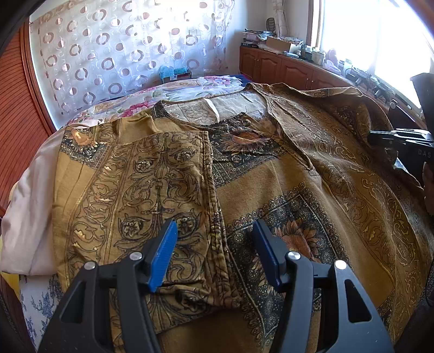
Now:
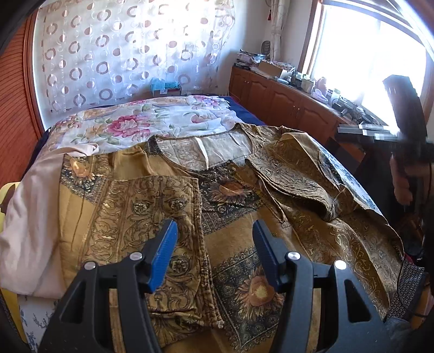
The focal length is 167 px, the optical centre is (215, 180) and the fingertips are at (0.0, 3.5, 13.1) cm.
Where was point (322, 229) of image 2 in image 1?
[354, 181]
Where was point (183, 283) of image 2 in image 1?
[189, 246]
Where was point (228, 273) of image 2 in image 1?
[246, 234]
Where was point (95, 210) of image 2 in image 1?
[95, 174]
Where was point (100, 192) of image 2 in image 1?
[102, 157]
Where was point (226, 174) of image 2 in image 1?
[240, 125]
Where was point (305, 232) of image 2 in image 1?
[337, 183]
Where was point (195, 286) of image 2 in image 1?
[204, 249]
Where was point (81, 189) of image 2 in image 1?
[82, 156]
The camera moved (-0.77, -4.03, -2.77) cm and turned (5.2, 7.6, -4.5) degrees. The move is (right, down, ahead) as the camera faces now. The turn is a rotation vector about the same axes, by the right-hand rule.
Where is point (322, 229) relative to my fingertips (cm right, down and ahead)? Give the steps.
In image 1: (354, 181)
Lens distortion: too large to triangulate
Depth by eye: about 18.6 cm
Right of the camera: about 14.5 cm
Down from the camera: about 6.6 cm
Offset = (right, down, depth) - fingertips = (14.5, 6.6, 18.6) - (0.0, 3.5, 13.1) = (14.5, 3.1, 5.5) cm
Between the fingers? no
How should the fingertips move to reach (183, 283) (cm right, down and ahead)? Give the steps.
In image 1: (189, 246)
Lens distortion: too large to triangulate
Depth by eye: about 13.0 cm
Right of the camera: about -2.9 cm
Down from the camera: about 9.3 cm
Offset = (right, down, depth) - fingertips = (-2.9, 9.3, 13.0) - (0.0, 3.5, 13.1) = (-2.9, 5.8, -0.1) cm
Between the fingers? no
